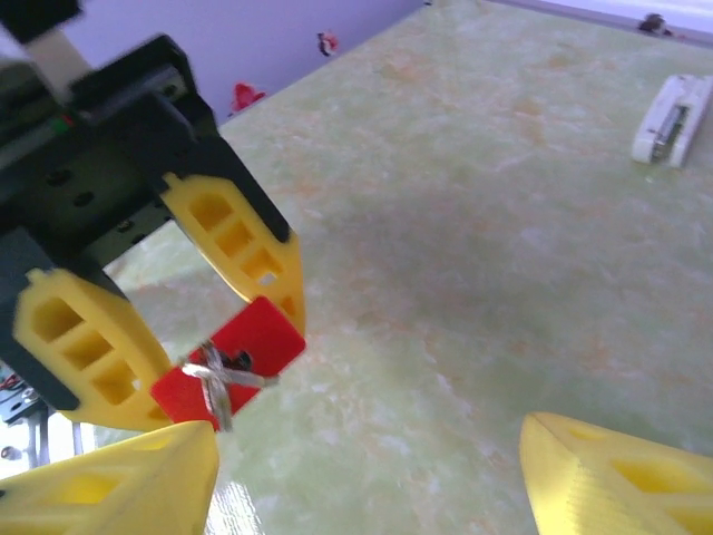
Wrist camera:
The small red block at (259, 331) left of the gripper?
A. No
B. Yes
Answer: B
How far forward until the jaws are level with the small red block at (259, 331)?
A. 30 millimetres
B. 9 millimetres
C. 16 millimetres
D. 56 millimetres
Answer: A
